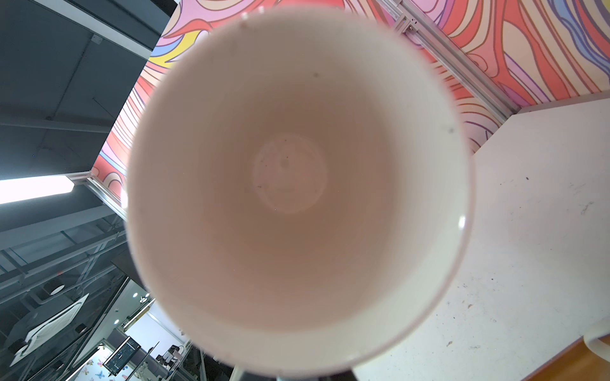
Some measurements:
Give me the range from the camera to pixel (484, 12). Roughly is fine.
46 centimetres.

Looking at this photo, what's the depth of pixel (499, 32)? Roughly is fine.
47 centimetres.

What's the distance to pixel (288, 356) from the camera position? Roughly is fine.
6 centimetres.

